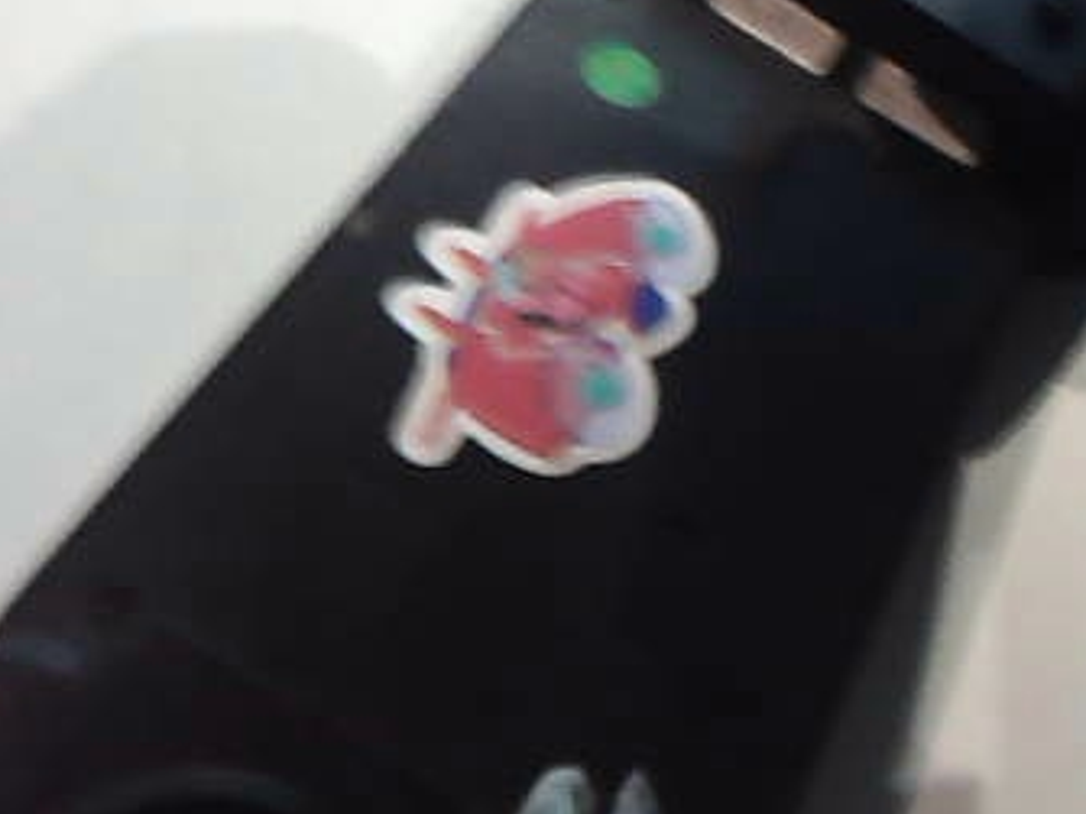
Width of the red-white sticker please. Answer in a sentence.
Width-wise, the red-white sticker comes in at 3.5 cm.
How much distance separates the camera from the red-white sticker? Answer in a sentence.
The red-white sticker sits 17.7 cm from the camera.
